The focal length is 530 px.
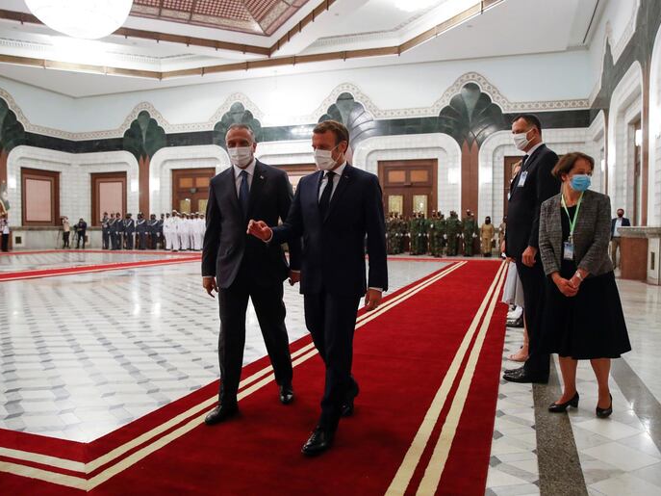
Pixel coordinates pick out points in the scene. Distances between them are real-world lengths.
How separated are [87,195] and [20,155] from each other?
283 centimetres

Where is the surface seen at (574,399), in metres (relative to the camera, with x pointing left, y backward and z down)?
(-1.20, -2.58, 0.74)

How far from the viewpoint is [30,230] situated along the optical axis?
18.9 metres

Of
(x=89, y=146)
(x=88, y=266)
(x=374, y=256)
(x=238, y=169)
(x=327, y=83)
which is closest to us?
(x=374, y=256)

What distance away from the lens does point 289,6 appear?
12.5 metres

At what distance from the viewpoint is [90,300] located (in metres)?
6.34

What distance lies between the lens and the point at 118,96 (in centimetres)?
1983

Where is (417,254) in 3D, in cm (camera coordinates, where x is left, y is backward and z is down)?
(-256, -1556, 20)

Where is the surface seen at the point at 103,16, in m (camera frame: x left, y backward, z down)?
(4.36, -10.24, -4.44)

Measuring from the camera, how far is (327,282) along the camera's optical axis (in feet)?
7.18

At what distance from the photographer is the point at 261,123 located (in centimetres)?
1799

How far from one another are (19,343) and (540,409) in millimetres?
3741

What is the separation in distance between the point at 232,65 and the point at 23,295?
12052 millimetres

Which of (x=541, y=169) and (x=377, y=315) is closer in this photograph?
(x=541, y=169)

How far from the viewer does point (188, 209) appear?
19.4 meters

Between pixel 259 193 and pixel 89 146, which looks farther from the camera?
pixel 89 146

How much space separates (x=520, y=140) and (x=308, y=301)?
1.68 m

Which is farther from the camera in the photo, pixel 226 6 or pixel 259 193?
pixel 226 6

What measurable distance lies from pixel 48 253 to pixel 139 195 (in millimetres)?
4109

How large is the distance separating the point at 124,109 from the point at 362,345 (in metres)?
18.7

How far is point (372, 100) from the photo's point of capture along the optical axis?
54.4 feet

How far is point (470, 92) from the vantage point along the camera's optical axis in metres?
15.7

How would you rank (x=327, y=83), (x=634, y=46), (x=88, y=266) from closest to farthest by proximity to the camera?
(x=634, y=46), (x=88, y=266), (x=327, y=83)
